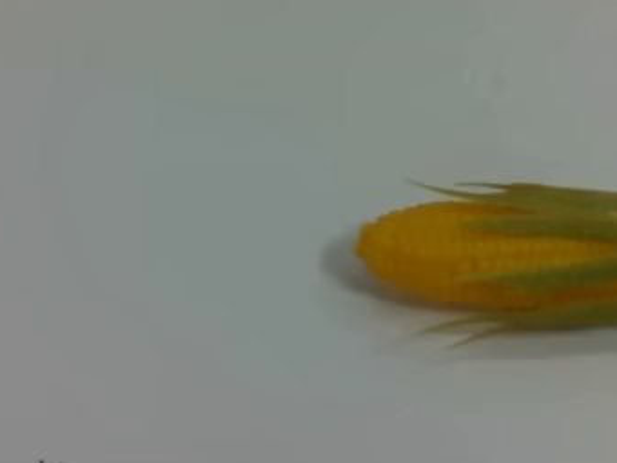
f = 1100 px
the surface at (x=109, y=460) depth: 32.9 centimetres
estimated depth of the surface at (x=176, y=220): 38.0 centimetres
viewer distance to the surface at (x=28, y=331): 35.7 centimetres
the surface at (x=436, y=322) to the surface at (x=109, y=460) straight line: 10.7 centimetres
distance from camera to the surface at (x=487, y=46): 42.2 centimetres
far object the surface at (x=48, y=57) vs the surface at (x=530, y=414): The surface at (x=48, y=57)
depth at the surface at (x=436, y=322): 35.1 centimetres
